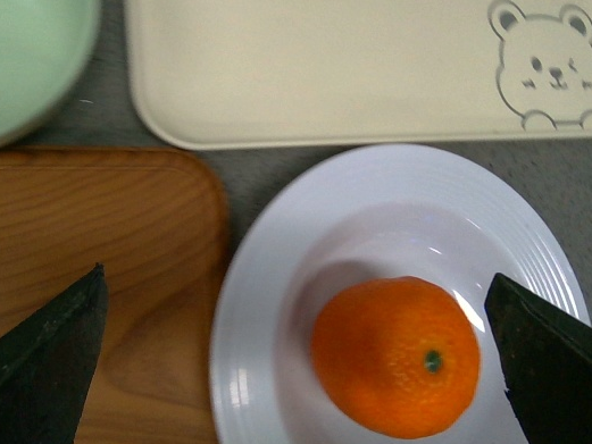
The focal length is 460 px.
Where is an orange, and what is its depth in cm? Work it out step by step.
Position in the image: (394, 354)
Endpoints: (395, 279), (395, 437)
Size in pixels = 437 - 279 = 158 px
Real size ≈ 6.4 cm
Depth = focal length × real size / size in pixels = 460 × 6.4 / 158 = 18.6 cm
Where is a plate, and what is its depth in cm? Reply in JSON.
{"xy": [257, 325], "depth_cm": 21.0}
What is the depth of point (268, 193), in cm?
25.8
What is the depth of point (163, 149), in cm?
23.7
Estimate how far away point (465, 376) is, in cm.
18.2
